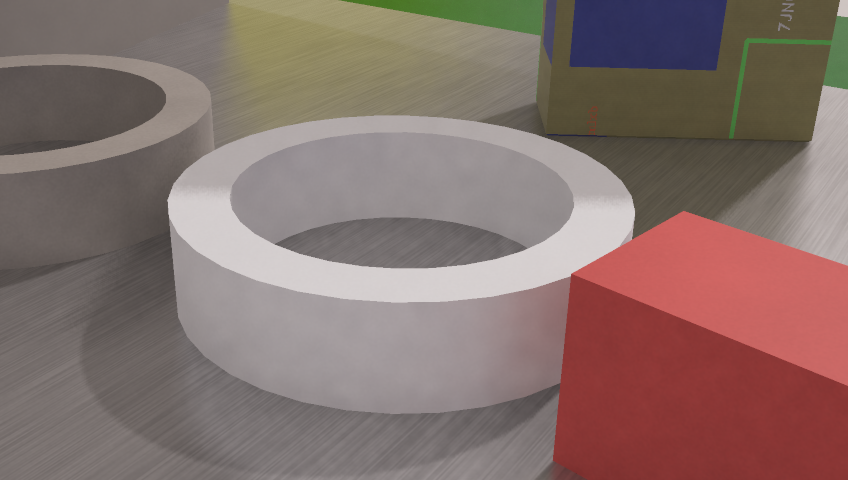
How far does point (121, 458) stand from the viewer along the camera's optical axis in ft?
0.58

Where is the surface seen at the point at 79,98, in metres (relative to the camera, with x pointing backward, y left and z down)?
(-0.312, 0.105, -0.043)

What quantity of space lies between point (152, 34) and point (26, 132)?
0.421 feet

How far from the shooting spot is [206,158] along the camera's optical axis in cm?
24.2

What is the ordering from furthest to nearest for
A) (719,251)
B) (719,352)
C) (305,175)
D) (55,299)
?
(305,175) → (55,299) → (719,251) → (719,352)

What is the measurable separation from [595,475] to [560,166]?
0.09 metres

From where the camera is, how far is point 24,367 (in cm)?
20.3

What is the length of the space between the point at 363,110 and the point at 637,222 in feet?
0.38

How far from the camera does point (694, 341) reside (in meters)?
0.15

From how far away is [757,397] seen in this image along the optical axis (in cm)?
14.8

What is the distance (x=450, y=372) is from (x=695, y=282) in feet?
0.16

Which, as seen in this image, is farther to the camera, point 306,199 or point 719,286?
point 306,199

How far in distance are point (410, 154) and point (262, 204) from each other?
0.137ft

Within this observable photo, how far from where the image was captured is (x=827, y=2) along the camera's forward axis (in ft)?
1.03

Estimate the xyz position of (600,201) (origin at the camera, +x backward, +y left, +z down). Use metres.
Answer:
(-0.225, -0.039, -0.008)

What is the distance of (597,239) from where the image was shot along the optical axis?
8.16 inches

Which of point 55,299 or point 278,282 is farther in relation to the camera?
point 55,299

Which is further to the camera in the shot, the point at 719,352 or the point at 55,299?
the point at 55,299

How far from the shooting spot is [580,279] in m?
0.16

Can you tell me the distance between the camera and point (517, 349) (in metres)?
0.19

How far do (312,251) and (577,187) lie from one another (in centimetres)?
6.8

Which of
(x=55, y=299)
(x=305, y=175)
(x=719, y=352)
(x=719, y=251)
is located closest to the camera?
(x=719, y=352)

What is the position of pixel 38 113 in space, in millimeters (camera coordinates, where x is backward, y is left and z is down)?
(-313, 118, -39)
